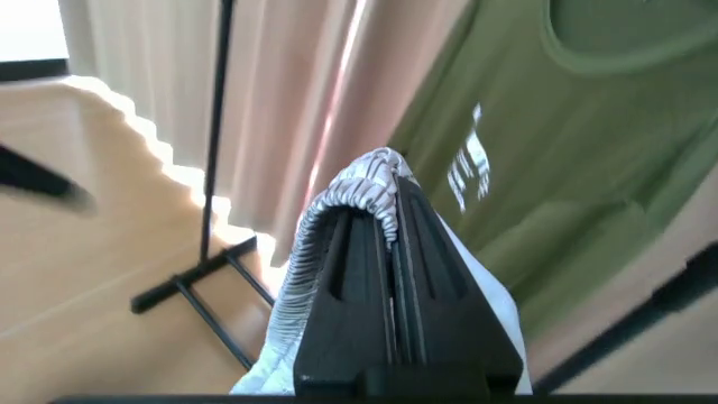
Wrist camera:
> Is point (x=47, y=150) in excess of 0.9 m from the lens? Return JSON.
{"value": true}
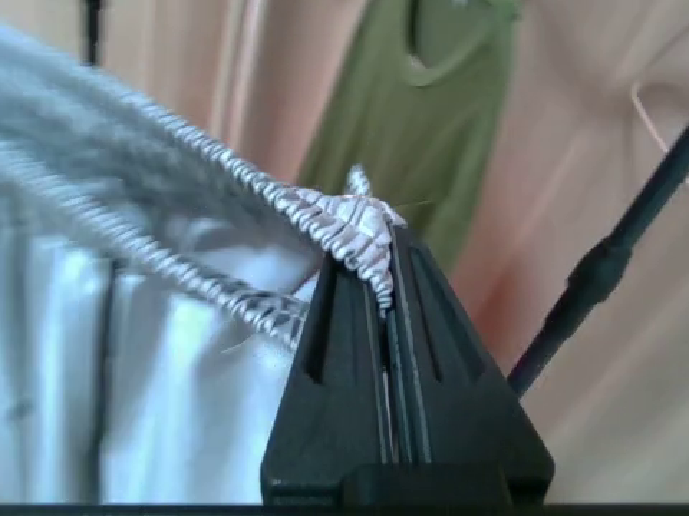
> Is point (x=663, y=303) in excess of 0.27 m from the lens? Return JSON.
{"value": true}
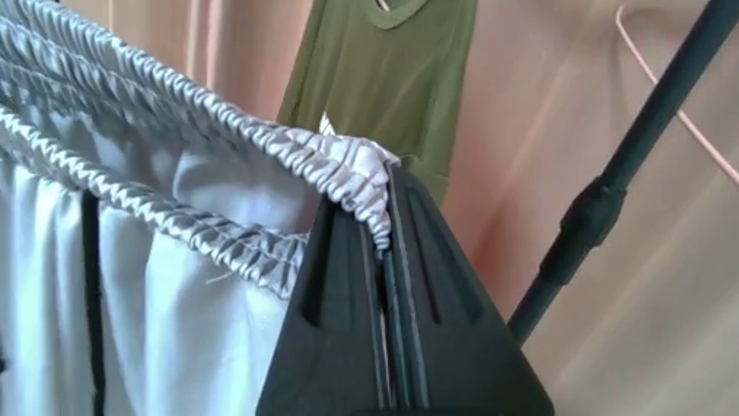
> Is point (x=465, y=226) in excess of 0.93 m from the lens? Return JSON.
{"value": false}
